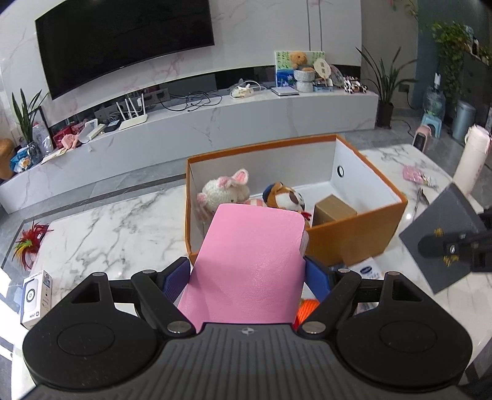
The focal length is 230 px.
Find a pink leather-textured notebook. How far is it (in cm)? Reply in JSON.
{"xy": [246, 277], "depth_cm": 12.5}
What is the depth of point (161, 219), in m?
0.458
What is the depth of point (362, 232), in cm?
27.8
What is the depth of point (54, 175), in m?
1.271
